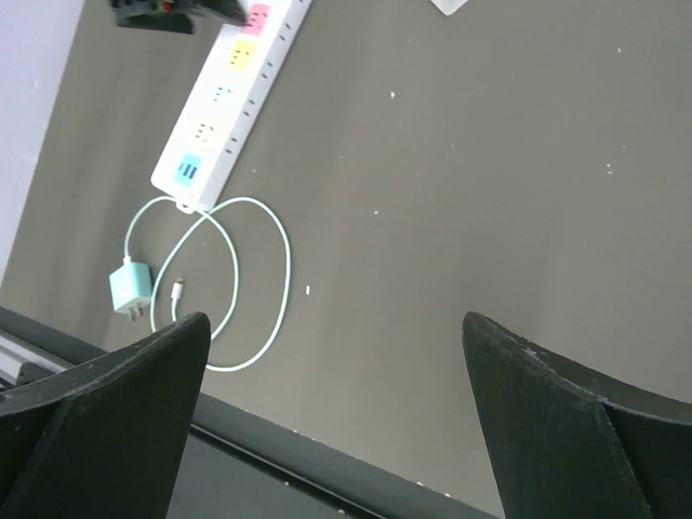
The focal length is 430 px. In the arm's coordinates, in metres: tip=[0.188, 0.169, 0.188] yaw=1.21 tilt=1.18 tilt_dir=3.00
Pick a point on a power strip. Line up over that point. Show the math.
Power strip: pixel (245, 58)
Going straight down, the gripper lands at: (457, 347)
Error right in the image ≈ -0.183 m
Error up in the image ≈ 0.286 m
Image right, in the arm's axes = (cos(yaw), sin(yaw)) = (cos(1.21), sin(1.21)) = (0.353, 0.936)
Image up, in the arm's axes = (-sin(yaw), cos(yaw)) = (-0.936, 0.353)
Move = error right × image right + error up × image up = -0.183 × (0.353, 0.936) + 0.286 × (-0.936, 0.353) = (-0.332, -0.070) m
New position = tip + move = (0.188, 0.169) + (-0.332, -0.070) = (-0.144, 0.099) m
Distance to move = √((-0.332)² + (-0.070)²) = 0.339 m
Lined up already (within 0.02 m)? 0.339 ≥ 0.02, so no
